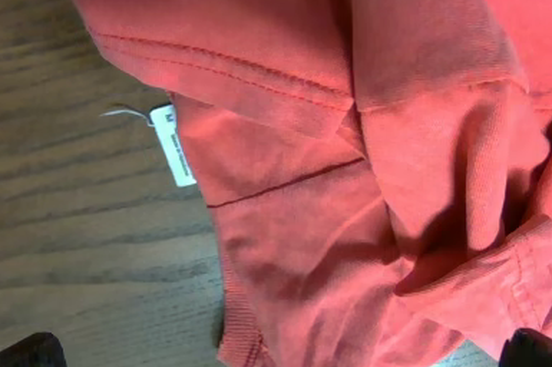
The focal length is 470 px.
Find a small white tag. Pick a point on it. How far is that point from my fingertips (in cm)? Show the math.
Where the fingertips would meet: pixel (280, 355), depth ~ 9.5 cm
Small white tag: pixel (164, 112), depth ~ 17.7 cm
Forward = object depth - fingertip depth = 17.7 - 9.5 = 8.2 cm
Right of the fingertips ~ -4.5 cm
Down from the fingertips ~ -6.4 cm
Distance = sqrt(forward**2 + right**2 + down**2) = sqrt(8.2**2 + (-4.5)**2 + (-6.4)**2) = 11.3 cm
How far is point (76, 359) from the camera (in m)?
0.208
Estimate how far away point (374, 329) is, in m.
0.189
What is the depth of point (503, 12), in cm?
16.4
